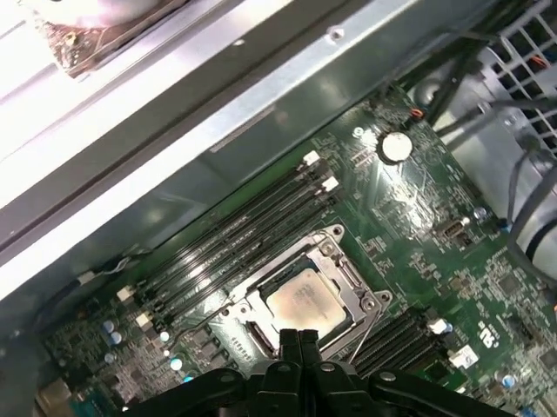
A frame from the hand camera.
Say the depth of the cpu at (300,302). Tell me briefly.
Answer:
Maybe 0.227 meters.
Please determine whether the surface at (446,259) is closer to the camera than the surface at (222,393).
Answer:
Nope.
What depth does the camera see the surface at (156,308) at? Tell me briefly.
Answer:
It's 0.227 meters away.
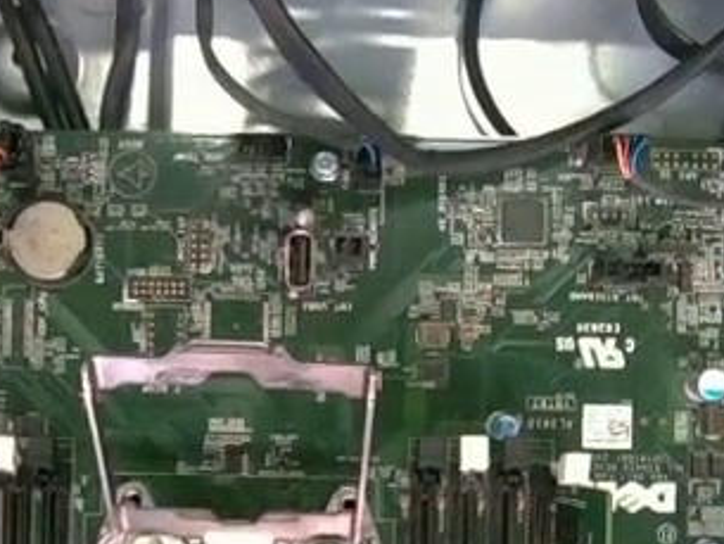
Say the depth of the surface at (70,310). Tell me briefly.
Answer:
Maybe 0.241 meters.
What depth does the camera see the cpu cover at (229,433) at? Tell me briefly.
Answer:
It's 0.239 meters away.
